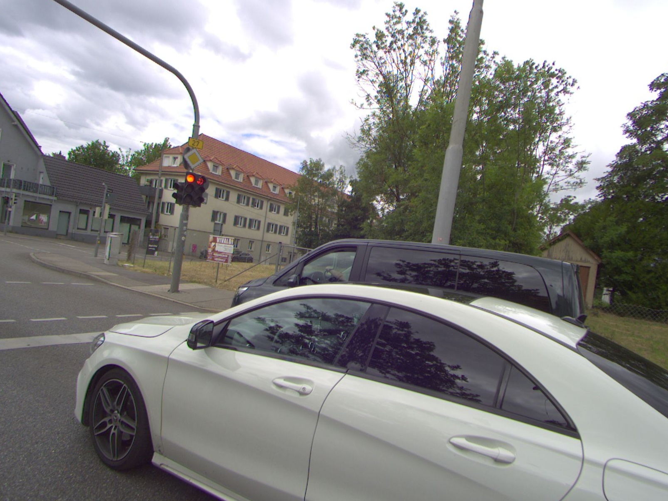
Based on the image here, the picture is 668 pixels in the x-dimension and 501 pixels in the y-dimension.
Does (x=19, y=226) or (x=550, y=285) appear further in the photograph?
(x=19, y=226)

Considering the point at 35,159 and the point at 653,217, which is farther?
the point at 35,159

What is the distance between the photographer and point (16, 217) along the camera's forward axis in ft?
114

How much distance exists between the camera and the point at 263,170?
63.6 metres

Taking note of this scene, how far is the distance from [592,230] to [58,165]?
4409 centimetres

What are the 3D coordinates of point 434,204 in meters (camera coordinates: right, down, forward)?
(2.71, -1.17, 11.06)

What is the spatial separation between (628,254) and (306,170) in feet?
101

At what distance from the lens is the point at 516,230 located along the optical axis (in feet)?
41.9

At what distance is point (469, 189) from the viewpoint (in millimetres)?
11492

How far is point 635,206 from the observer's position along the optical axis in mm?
20525

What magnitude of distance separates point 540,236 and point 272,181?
51090 mm

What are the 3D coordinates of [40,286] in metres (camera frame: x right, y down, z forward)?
(-6.98, 0.82, 9.92)

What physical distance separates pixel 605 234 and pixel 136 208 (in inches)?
1645

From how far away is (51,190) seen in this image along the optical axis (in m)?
36.6

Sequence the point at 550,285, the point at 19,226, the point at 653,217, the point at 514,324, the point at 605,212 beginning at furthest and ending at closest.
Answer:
the point at 19,226
the point at 605,212
the point at 653,217
the point at 550,285
the point at 514,324

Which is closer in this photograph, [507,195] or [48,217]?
[507,195]

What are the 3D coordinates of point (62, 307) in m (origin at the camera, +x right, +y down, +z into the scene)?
(-5.03, 1.03, 7.72)

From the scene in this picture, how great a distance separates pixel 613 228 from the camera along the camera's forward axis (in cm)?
2017

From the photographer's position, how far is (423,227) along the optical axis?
1111cm

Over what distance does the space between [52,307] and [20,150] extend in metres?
39.5

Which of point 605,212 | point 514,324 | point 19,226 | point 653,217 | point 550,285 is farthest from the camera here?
point 19,226

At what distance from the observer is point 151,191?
49826 millimetres

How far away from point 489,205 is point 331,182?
32125 mm
